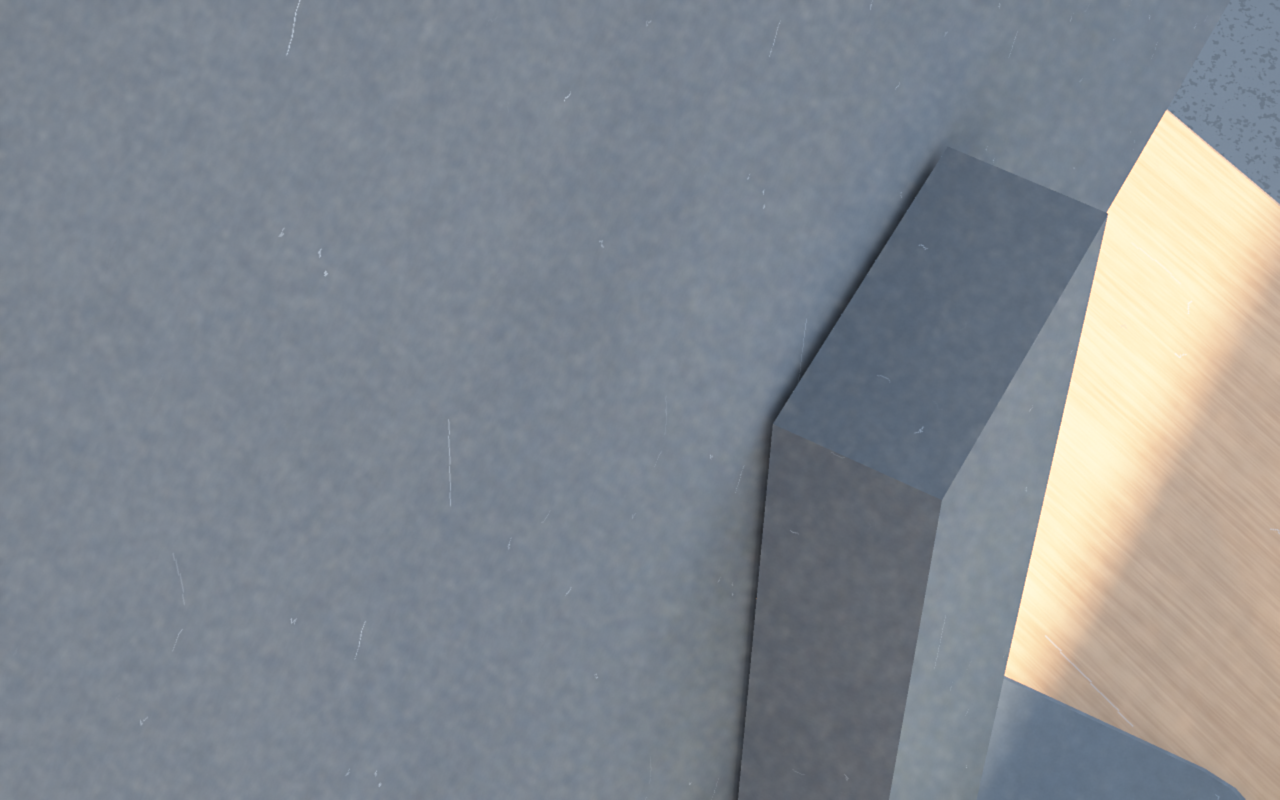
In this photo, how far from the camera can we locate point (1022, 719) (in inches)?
27.69

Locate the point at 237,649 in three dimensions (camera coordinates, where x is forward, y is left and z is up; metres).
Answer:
(0.275, 0.035, -0.022)

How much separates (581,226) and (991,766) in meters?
0.403

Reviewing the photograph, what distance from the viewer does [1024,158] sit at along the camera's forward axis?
1.683 feet

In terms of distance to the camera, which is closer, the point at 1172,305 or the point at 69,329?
the point at 69,329

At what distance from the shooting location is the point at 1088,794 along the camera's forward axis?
693 mm

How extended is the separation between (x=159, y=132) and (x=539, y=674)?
0.161m

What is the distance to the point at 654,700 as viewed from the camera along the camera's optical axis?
431 millimetres

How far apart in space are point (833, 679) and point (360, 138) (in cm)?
22.6

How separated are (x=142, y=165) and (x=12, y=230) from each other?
0.052ft

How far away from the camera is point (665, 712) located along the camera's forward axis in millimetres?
440

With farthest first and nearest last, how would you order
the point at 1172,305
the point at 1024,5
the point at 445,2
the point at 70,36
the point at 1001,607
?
the point at 1172,305 > the point at 1001,607 > the point at 1024,5 > the point at 445,2 > the point at 70,36

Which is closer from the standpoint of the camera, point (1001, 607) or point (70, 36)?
point (70, 36)

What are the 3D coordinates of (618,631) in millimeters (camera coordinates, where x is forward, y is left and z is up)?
(396, 3, -29)

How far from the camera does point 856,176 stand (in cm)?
41.2

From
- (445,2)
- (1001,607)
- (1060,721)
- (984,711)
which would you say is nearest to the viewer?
(445,2)

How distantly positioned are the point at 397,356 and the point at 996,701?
29.0cm

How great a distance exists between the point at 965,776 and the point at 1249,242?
0.913ft

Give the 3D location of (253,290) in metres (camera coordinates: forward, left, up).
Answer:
(0.245, 0.030, 0.009)

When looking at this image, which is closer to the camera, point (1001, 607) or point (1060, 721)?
point (1001, 607)

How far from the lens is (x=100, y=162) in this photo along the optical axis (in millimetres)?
212

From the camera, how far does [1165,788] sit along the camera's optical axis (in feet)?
2.277

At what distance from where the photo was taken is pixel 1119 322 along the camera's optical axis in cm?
78.0
